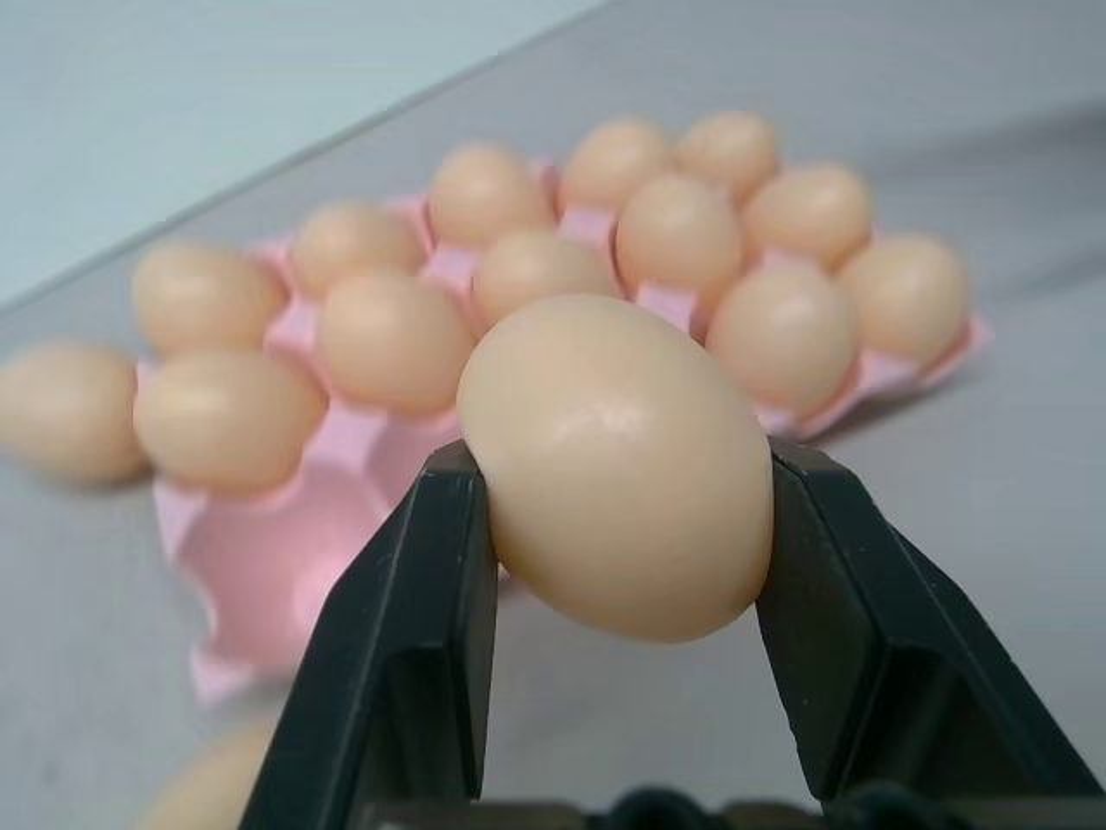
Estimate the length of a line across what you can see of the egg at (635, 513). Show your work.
True span ≈ 5.0 cm
Edges: (575, 296), (671, 640)
Apparent span = √((671 - 575)² + (640 - 296)²) = 357 px
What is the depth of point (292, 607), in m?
0.165
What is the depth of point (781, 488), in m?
0.085
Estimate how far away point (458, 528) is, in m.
0.073
